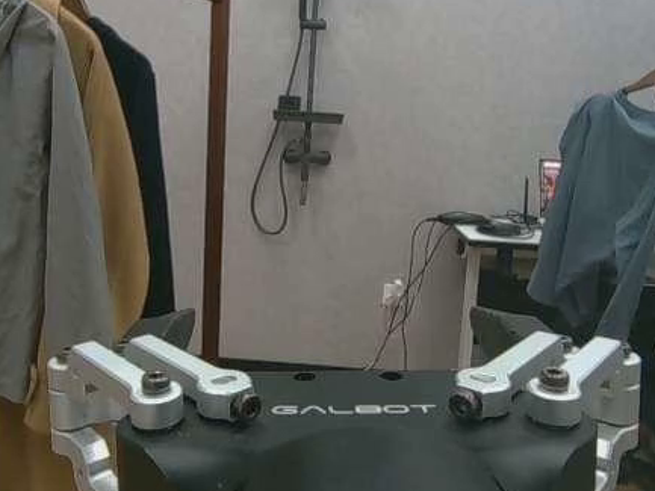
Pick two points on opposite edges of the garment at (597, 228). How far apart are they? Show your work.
True size ~ 55.1 cm
Edge pixels: (567, 319), (638, 107)
Size in the image = sqrt((638 - 567)**2 + (319 - 107)**2) = 224 px
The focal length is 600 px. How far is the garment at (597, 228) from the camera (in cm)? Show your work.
Depth = focal length * true size / size in the image = 600 * 55.1 / 224 = 147.6 cm
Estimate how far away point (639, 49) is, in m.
2.36
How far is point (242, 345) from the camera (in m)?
2.58
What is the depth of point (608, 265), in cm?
144.6
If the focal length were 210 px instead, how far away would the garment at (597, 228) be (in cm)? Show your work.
Depth = focal length * true size / size in the image = 210 * 55.1 / 224 = 51.7 cm
